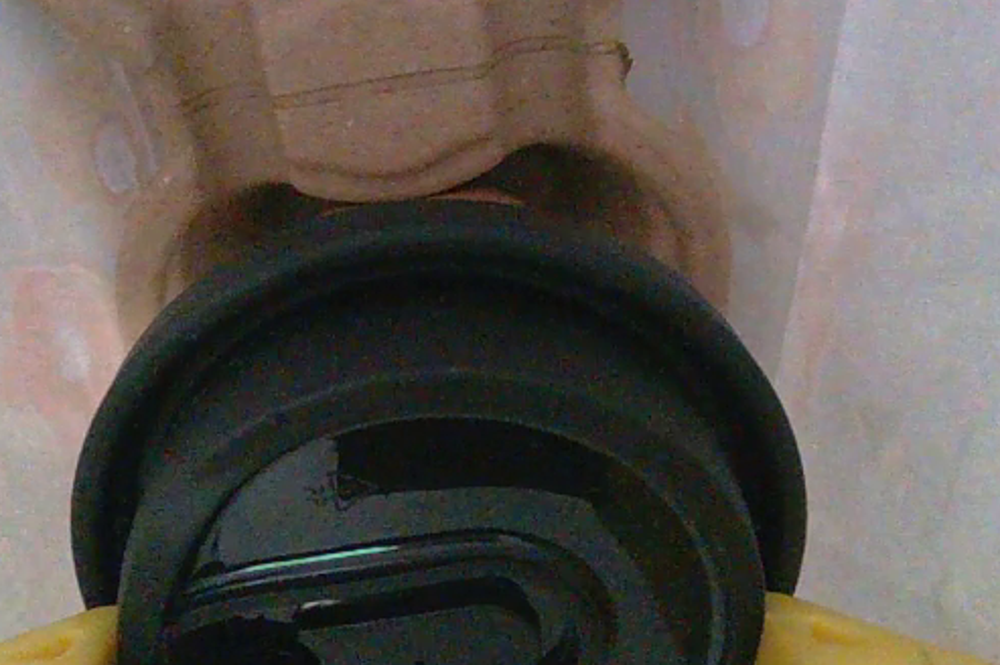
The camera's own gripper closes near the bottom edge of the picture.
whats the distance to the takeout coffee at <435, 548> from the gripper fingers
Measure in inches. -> 0.8
